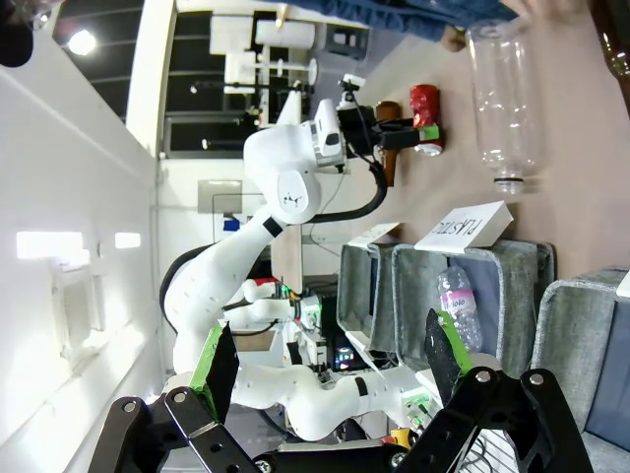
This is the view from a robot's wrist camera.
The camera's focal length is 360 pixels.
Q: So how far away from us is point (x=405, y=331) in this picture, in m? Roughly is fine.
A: 0.6 m.
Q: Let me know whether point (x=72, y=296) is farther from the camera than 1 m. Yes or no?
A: Yes.
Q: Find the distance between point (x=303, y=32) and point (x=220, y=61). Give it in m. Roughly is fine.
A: 2.3 m.
